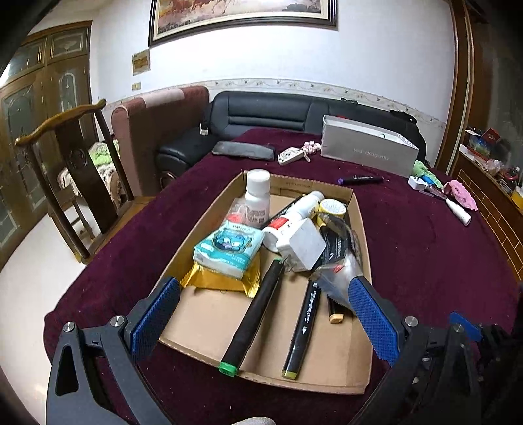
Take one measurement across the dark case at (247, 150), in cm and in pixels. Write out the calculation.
Real size: about 15.7 cm
Endpoints: (214, 147), (275, 154)
Apparent size = sqrt((275 - 214)^2 + (154 - 147)^2) = 61 px
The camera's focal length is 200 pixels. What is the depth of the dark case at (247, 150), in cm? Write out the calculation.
Distance = focal length * real size / apparent size = 200 * 15.7 / 61 = 51.5 cm
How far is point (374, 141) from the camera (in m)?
0.434
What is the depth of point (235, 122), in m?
1.431
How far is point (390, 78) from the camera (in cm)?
108.5
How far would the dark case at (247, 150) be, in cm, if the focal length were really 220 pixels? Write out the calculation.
Distance = focal length * real size / apparent size = 220 * 15.7 / 61 = 56.6 cm
